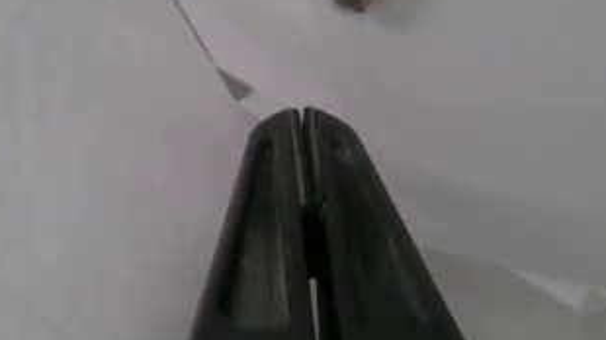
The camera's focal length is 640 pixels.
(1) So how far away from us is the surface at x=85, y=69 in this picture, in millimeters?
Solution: 1009 mm
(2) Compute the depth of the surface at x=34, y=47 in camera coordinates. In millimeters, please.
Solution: 1043 mm
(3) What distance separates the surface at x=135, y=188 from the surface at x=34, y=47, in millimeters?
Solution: 330 mm
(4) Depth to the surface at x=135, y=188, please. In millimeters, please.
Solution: 931 mm
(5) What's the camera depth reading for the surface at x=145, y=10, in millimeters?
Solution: 1020 mm
